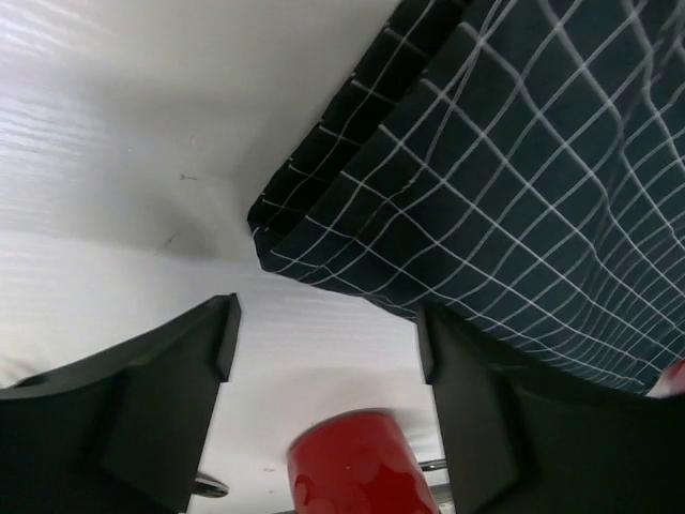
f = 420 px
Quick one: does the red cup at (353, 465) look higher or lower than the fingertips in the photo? Lower
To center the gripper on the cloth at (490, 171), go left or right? Right
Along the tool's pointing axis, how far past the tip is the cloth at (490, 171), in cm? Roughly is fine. 4 centimetres
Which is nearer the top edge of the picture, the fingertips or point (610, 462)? The fingertips
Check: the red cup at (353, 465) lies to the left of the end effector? No
